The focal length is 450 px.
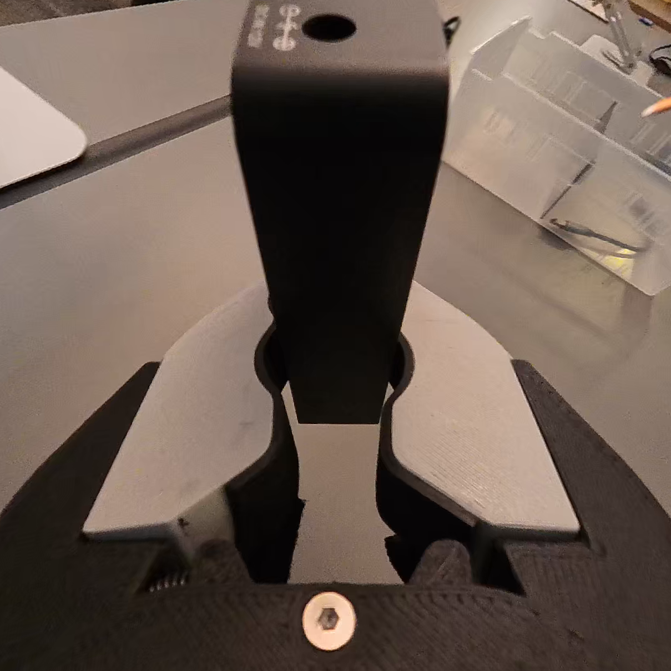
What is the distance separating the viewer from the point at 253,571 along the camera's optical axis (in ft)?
0.686

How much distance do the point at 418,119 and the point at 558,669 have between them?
0.060 metres

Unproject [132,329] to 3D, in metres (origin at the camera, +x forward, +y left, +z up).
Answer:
(0.254, 0.115, 0.005)

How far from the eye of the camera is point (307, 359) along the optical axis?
9.6 cm

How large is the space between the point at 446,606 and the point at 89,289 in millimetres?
264

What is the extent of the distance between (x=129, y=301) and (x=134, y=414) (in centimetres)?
20.2

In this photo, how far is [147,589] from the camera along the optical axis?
59mm

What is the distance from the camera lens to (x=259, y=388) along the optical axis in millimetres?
87

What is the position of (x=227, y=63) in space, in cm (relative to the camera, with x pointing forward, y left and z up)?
(43.5, 11.0, 27.6)

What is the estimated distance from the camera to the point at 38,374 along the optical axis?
0.226 metres

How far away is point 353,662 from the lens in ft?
0.160

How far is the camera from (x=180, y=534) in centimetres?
6.5

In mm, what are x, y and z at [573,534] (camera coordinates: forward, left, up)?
(64, -33, -27)

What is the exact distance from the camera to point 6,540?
6.4cm

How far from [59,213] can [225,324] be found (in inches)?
9.54

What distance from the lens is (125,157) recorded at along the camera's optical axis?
324 millimetres

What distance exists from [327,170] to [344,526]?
213mm
